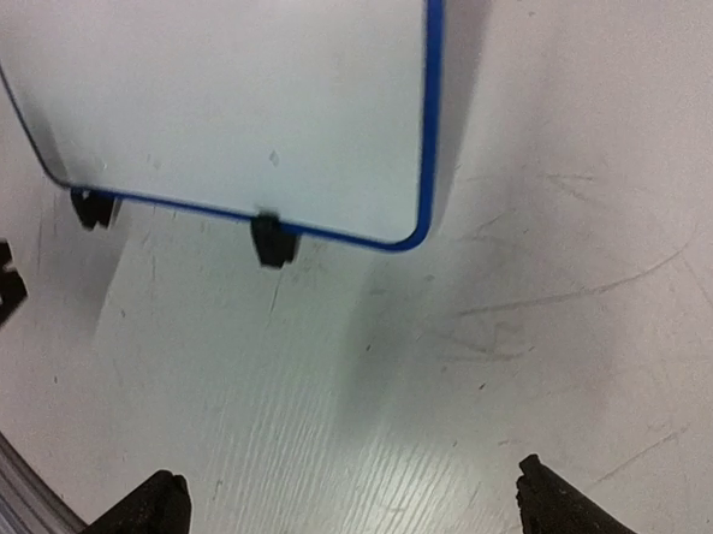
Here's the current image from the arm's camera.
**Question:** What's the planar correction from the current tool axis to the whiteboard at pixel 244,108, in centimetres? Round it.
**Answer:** left: 5 centimetres, then up: 8 centimetres

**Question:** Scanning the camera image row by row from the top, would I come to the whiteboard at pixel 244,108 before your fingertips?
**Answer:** yes

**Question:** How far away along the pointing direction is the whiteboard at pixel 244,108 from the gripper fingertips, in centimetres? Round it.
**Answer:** about 12 centimetres

